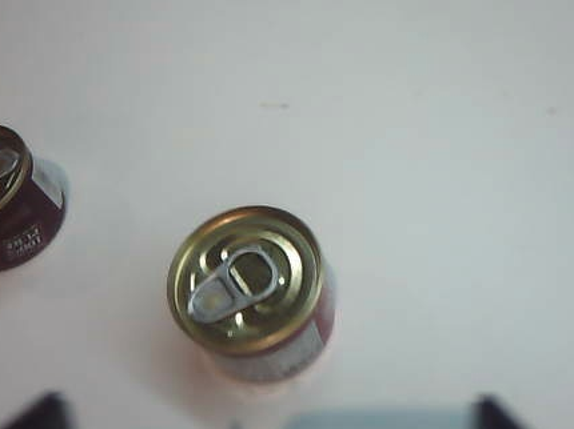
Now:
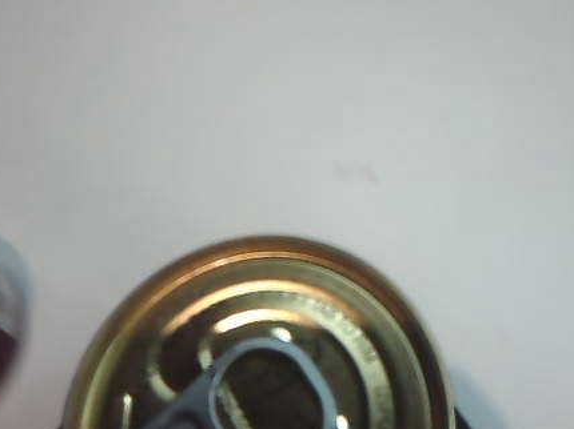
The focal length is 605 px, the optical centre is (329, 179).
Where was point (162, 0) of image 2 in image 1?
[141, 1]
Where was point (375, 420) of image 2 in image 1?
moved
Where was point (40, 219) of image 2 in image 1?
[69, 146]
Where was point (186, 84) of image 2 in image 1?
[160, 55]
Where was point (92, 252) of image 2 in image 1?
[105, 162]
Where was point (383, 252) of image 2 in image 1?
[289, 145]
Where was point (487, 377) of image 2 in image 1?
[348, 206]
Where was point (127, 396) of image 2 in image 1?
moved
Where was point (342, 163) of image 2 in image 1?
[264, 95]
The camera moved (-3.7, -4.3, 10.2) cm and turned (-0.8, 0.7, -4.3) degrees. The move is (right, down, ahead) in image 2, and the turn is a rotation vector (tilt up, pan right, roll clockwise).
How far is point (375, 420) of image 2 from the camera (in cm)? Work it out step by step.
Same point in image 1: it moved, so can't triangulate
Depth ≈ 8.4 cm
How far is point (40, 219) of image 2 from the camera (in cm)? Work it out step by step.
Same point in image 1: (69, 146)
Lens distortion: small
Corrected for the turn = (69, 146) rotated by (0.8, -0.7, 4.3) degrees = (63, 118)
Parallax in y = 118 − 219 = -101 px
Pixels from centre = 118 − 179 = -61 px
Depth = (focal length × move down − pixels from centre × move ahead) / parallax = (605 × (-4.3) − (-61) × 10.2) / (-101) = (-2601.5 − (-622.2)) / (-101) = -1979.3 / (-101) = 19.6 cm
